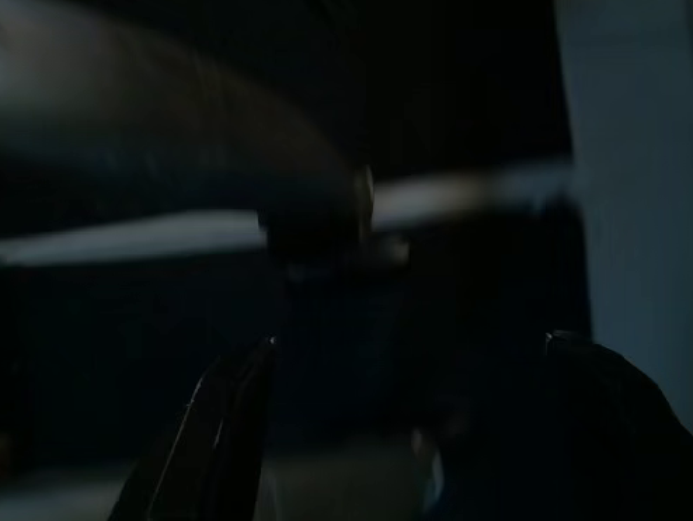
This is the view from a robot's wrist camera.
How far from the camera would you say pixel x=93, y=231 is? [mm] About 832mm.
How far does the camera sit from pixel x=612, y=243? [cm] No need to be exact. Roughly 66cm from the viewpoint.
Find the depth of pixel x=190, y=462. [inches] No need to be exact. 3in.
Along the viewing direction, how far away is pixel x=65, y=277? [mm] 831mm.
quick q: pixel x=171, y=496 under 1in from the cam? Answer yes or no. no
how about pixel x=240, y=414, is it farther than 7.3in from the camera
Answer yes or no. no
